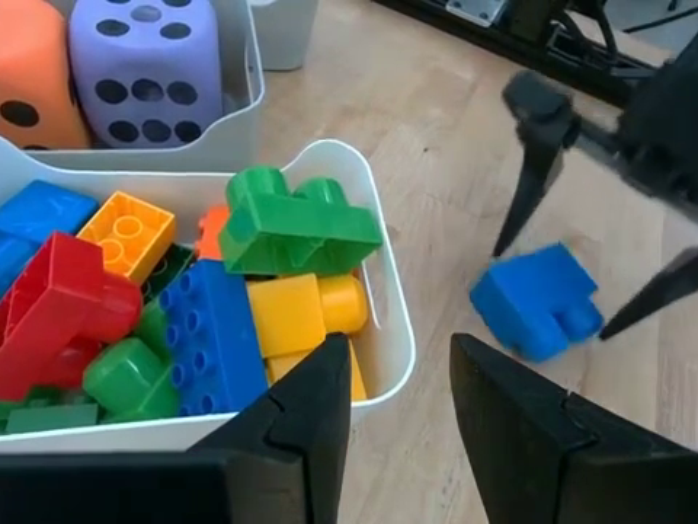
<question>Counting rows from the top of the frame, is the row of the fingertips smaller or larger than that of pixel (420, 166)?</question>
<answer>larger</answer>
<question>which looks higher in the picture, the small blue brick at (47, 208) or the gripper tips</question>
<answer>the small blue brick at (47, 208)</answer>
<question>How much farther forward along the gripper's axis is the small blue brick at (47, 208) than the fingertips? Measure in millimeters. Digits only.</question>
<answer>109</answer>
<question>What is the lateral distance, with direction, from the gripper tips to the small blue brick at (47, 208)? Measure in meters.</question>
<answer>left by 0.148</answer>
